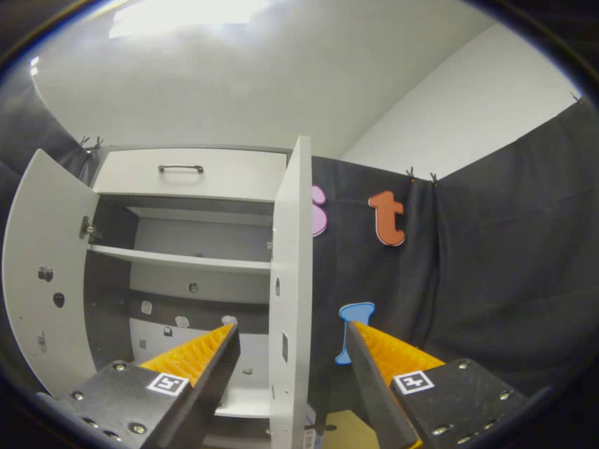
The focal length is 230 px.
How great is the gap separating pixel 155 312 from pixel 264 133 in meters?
1.889

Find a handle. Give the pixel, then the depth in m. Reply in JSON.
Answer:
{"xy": [180, 168], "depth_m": 0.445}

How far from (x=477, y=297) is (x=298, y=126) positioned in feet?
6.328

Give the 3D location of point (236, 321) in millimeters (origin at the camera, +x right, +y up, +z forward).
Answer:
(-197, -344, 620)

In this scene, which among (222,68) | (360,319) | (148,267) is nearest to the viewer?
(148,267)

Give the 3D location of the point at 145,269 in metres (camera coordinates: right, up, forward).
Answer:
(-0.509, -0.166, 0.600)

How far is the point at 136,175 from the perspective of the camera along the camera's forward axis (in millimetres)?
412

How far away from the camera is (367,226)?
831mm

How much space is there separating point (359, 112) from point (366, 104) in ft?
0.396

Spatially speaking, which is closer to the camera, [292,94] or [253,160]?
[253,160]

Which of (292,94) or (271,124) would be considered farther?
(271,124)

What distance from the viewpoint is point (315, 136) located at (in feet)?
6.525

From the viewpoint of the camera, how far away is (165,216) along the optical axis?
0.604 m

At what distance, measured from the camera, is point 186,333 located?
56.7cm

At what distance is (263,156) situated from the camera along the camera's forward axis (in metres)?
0.503

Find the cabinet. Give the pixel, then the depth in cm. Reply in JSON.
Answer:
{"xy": [180, 259], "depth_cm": 40.6}

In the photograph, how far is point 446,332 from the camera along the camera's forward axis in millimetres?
642

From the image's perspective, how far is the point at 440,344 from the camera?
640mm

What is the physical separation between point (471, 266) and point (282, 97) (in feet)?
5.709
